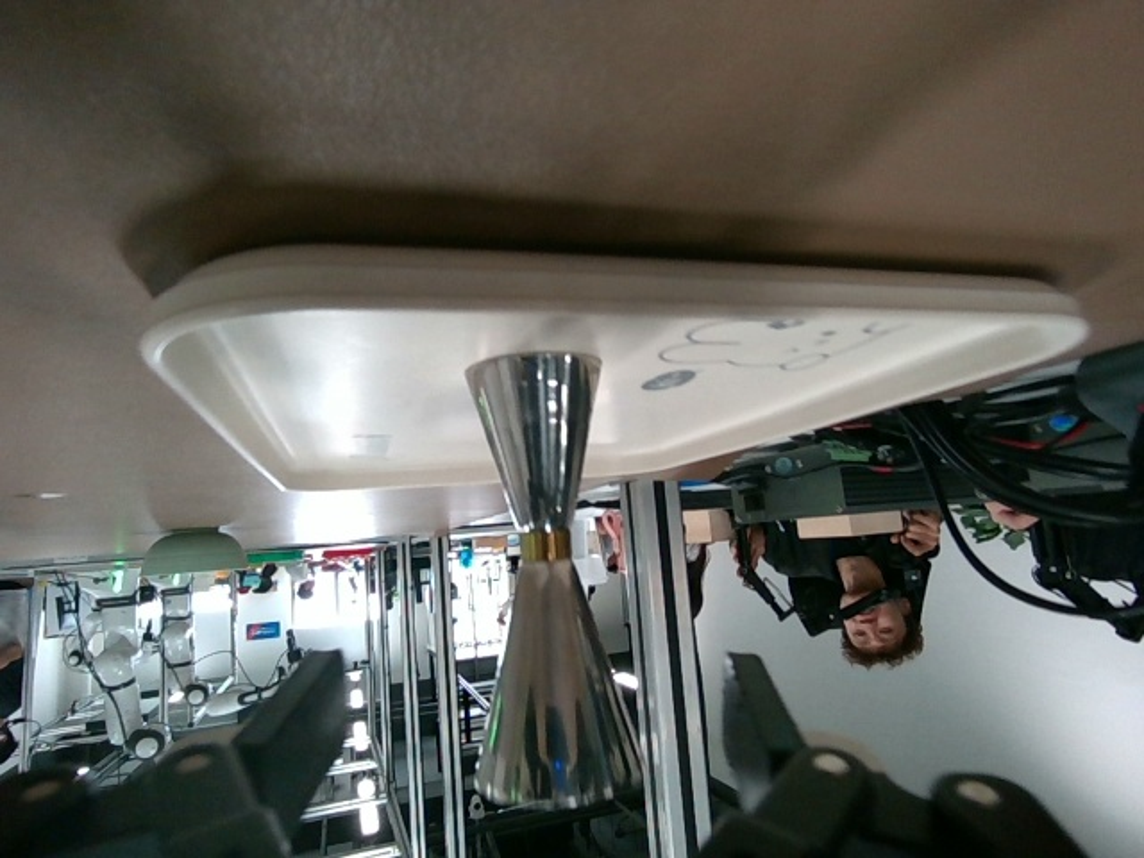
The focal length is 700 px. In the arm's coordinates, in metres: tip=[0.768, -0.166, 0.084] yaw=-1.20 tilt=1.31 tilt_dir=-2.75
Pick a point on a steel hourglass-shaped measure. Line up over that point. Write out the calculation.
Steel hourglass-shaped measure: pixel (538, 588)
Spot straight below the gripper: (502, 340)
Error right in the picture ≈ 0.002 m
Error up in the picture ≈ -0.028 m
Picture right, in the arm's axes = (cos(yaw), sin(yaw)) = (cos(-1.20), sin(-1.20)) = (0.362, -0.932)
Picture up, in the arm's axes = (-sin(yaw), cos(yaw)) = (0.932, 0.362)
Move = error right × picture right + error up × picture up = 0.002 × (0.362, -0.932) + (-0.028) × (0.932, 0.362) = (-0.025, -0.012) m
Goal = tip + move = (0.768, -0.166) + (-0.025, -0.012) = (0.743, -0.178) m
Distance to move = √((-0.025)² + (-0.012)²) = 0.028 m
Lined up before moving (within 0.02 m)? 0.028 ≥ 0.02, so no
